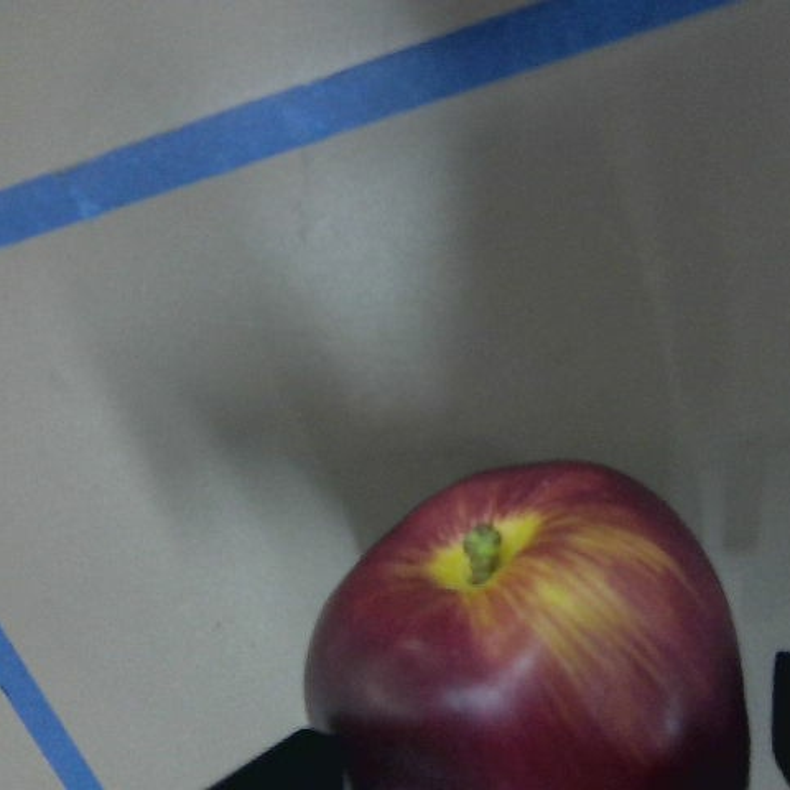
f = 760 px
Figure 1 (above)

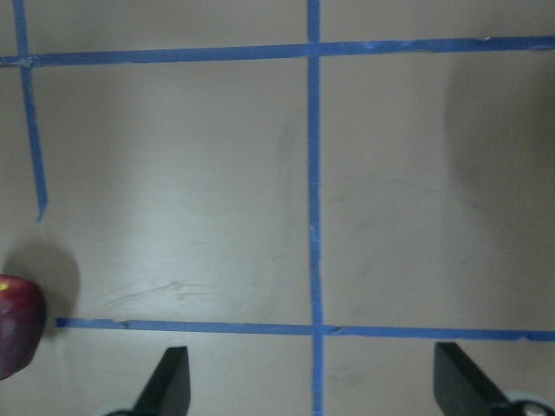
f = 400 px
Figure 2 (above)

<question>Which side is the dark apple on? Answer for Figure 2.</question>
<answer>left</answer>
